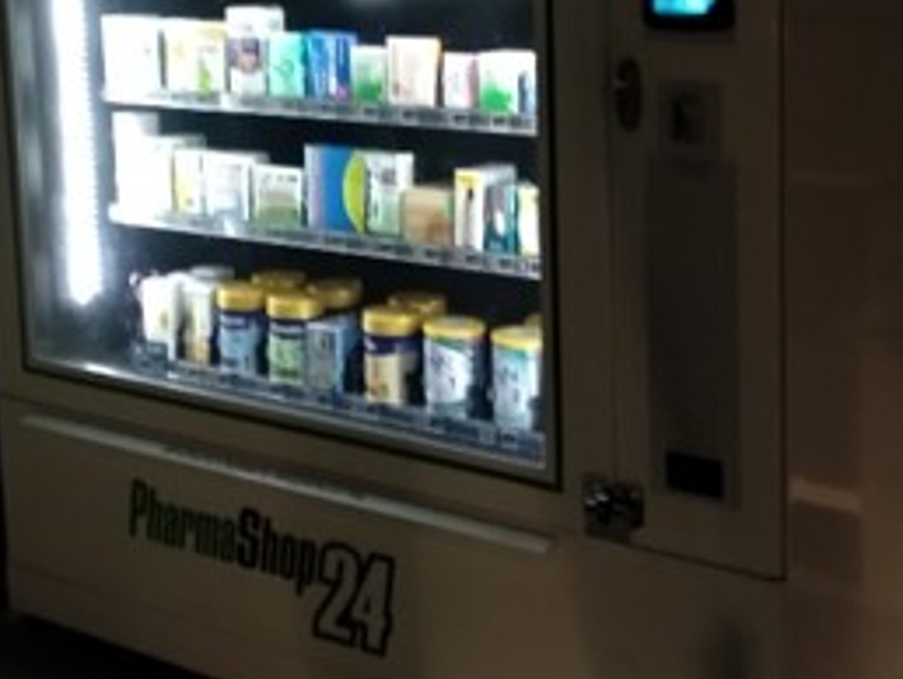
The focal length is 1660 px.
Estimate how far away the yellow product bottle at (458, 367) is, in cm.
260.5
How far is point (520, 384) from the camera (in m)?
2.500
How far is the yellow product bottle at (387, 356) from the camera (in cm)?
267.4
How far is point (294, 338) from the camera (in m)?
2.771
